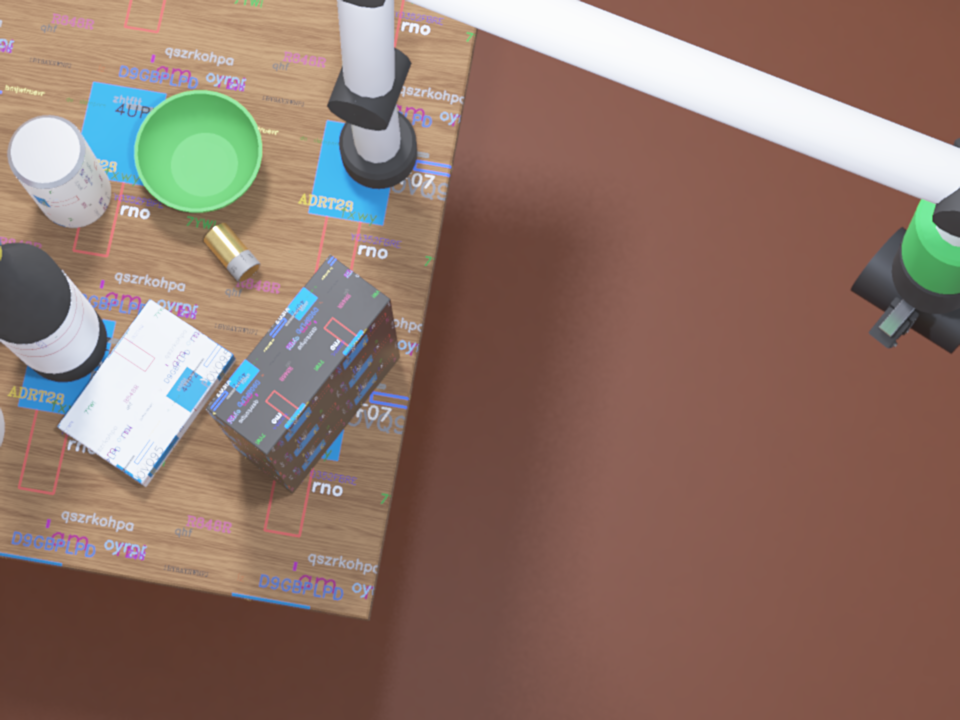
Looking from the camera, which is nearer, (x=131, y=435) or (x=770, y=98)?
(x=770, y=98)

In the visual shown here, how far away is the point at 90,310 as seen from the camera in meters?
1.536

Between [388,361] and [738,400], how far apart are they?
84.1 cm

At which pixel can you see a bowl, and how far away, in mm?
(198,151), 1637 mm

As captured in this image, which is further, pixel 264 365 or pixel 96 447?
pixel 96 447

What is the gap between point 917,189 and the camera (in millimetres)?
1234

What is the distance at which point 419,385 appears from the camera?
2.293 m

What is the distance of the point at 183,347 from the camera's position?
1.578 meters

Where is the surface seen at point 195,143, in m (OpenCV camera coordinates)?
(-0.262, -0.199, 1.639)

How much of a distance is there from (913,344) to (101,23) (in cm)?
115.7

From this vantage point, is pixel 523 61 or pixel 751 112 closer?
pixel 751 112

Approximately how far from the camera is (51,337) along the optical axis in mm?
1453

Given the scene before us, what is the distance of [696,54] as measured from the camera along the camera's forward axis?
121.9 centimetres

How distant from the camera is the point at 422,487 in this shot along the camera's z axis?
7.429ft

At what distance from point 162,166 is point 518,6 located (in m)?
0.530

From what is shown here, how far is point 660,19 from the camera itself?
2.406 m

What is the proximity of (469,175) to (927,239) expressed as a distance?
110.9 cm

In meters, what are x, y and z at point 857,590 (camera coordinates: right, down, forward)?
(0.475, 0.290, 2.240)
